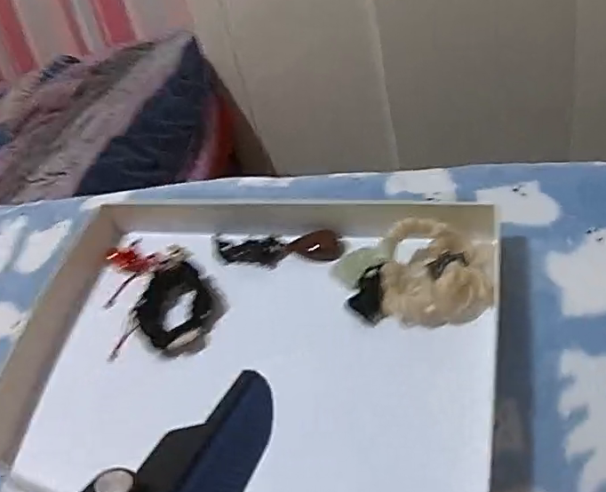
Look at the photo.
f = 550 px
1. Looking at this photo, would you say the cream scrunchie at (443,283) is nearer to the camera than the black scrunchie at (179,312)? Answer yes or no.
yes
2. Which is closest to the camera between the white tray at (397,446) and the point at (355,130)? Answer in a sentence.
Comparing the white tray at (397,446) with the point at (355,130), the nearer to the camera is the white tray at (397,446).
3. How far is the point at (534,360) from me, looking through this camera (cm)? Answer in a sentence.
Looking through the camera, the point at (534,360) is about 28.8 cm away.
4. which is nearer, the point at (594,345) or the point at (232,325)
Answer in a sentence.
Measured from the camera, the closer of the point at (594,345) and the point at (232,325) is the point at (594,345).
